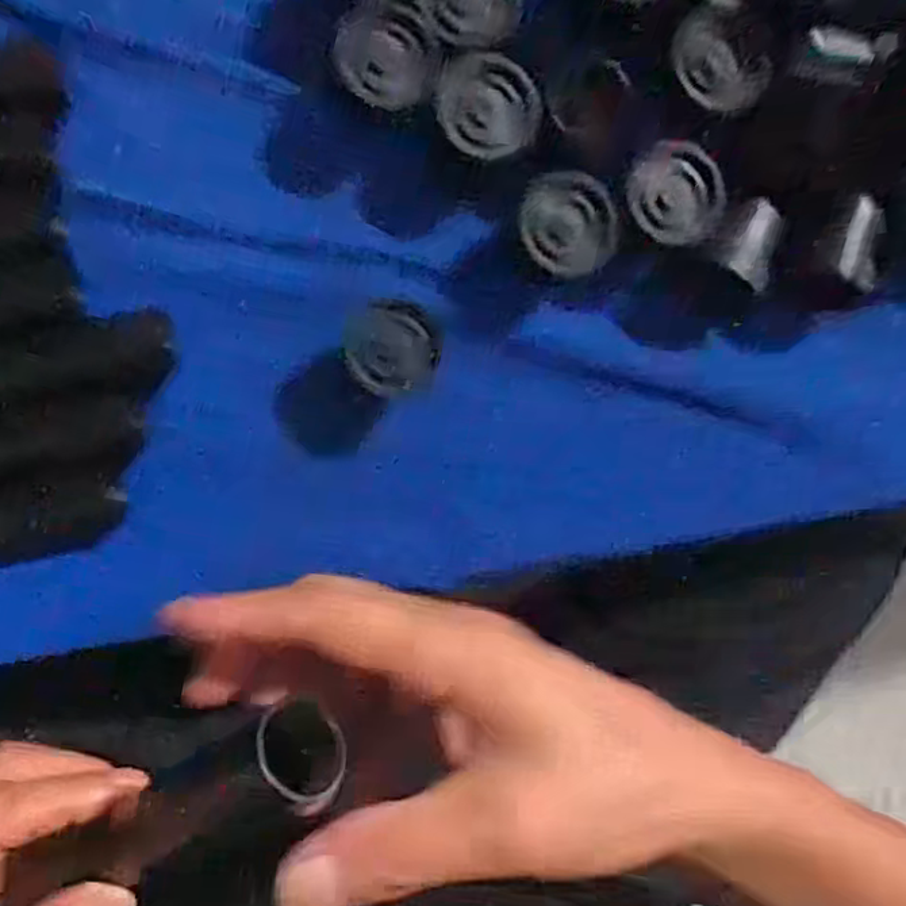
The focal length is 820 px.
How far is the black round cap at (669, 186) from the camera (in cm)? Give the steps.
Edge pixels: (675, 139), (675, 247)
Actual size ≈ 3.9 cm
Apparent size = 247 - 139 = 108 px
Distance = focal length × actual size / apparent size = 820 × 3.9 / 108 = 29.6 cm
